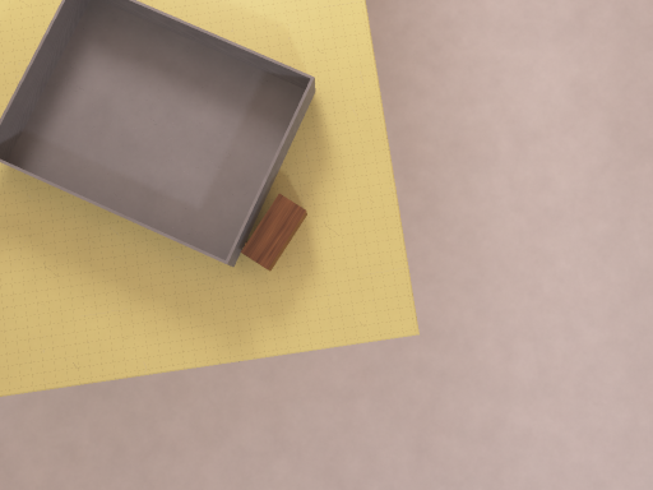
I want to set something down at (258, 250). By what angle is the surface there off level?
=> 0 degrees
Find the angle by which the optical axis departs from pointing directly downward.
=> 6 degrees
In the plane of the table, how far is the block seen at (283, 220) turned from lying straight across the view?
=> 57 degrees
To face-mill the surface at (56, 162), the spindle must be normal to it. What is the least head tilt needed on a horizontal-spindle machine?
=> 90 degrees
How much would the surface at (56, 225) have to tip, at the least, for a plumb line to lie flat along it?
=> 90 degrees
